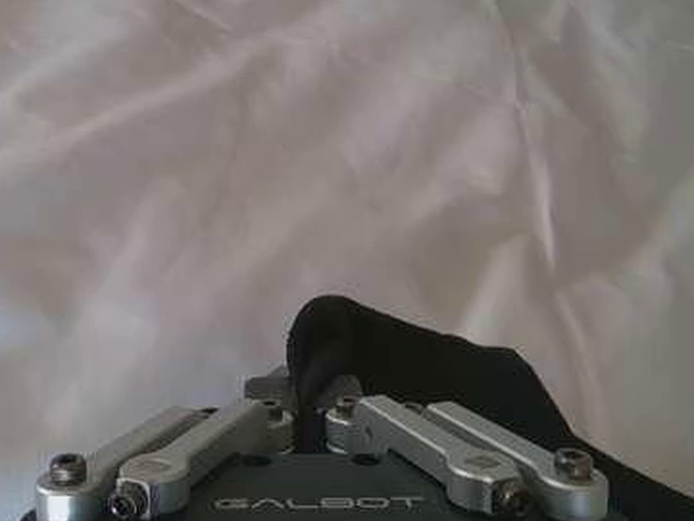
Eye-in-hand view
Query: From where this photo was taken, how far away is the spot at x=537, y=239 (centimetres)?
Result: Estimated at 42 centimetres.
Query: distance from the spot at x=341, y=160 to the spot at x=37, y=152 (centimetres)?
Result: Roughly 16 centimetres in a straight line.
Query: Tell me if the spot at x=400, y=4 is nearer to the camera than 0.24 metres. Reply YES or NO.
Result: NO
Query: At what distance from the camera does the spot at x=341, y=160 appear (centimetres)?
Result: Maybe 41 centimetres.
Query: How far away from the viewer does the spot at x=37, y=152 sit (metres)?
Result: Roughly 0.32 metres from the viewpoint.
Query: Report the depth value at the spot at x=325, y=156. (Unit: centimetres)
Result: The spot at x=325, y=156 sits about 41 centimetres away.
